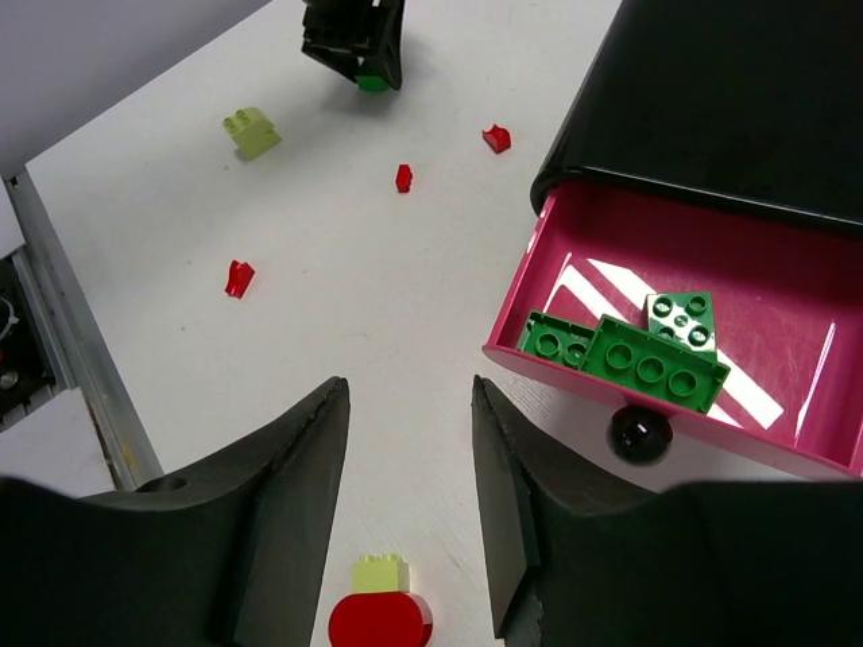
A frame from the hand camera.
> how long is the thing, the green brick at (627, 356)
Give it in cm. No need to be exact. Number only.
6
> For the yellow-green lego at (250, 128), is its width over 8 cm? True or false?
False
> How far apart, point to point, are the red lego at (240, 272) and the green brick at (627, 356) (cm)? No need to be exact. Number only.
39
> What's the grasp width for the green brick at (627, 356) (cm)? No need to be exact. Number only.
3
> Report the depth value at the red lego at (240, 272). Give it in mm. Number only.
521
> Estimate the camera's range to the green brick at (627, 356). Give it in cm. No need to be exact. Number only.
26
